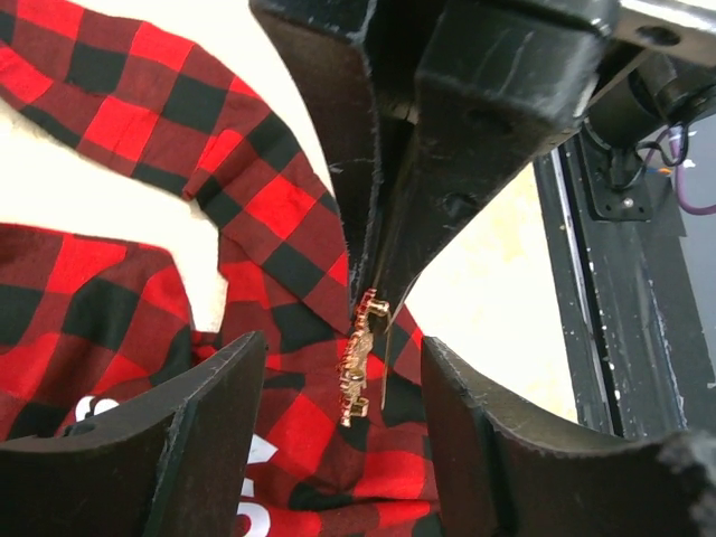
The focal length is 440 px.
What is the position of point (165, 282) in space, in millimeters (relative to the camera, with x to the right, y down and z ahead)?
(-126, 7, 272)

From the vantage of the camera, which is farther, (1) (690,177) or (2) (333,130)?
(1) (690,177)

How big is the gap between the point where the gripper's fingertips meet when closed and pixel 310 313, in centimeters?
16.1

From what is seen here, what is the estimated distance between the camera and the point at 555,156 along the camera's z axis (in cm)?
43.7

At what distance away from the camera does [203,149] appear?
0.32 metres

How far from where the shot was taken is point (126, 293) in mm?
266

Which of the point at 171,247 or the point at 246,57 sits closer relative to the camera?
the point at 171,247

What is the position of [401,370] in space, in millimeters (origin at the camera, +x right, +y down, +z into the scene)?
(24, 67, 298)

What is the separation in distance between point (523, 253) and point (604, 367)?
0.12 metres

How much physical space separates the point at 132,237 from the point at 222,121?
10.9 centimetres

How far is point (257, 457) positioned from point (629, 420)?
0.31 metres

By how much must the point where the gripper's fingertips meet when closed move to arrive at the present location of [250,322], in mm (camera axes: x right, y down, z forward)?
(-68, 9, 140)

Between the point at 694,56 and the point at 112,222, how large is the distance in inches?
12.64

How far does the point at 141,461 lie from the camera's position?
6.5 cm

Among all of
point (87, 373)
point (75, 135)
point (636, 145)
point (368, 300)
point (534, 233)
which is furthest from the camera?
point (636, 145)

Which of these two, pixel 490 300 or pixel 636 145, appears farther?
pixel 636 145

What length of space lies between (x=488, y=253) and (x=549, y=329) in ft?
0.27

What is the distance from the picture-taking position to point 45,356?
234 mm

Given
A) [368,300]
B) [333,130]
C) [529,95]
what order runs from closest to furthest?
[529,95] → [333,130] → [368,300]

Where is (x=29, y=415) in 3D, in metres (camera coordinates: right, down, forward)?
(-0.174, 0.074, 0.223)

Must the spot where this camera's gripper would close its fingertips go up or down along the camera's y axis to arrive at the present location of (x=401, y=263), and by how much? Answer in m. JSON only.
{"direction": "up", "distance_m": 0.027}

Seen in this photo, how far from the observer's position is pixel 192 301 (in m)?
0.30

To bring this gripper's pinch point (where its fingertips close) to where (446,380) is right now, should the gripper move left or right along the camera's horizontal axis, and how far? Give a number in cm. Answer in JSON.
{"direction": "right", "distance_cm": 2.8}

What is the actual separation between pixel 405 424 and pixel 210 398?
23.0cm

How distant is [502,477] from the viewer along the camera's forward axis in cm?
6.4

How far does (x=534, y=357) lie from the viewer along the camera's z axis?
36.0 cm

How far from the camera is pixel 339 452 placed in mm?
262
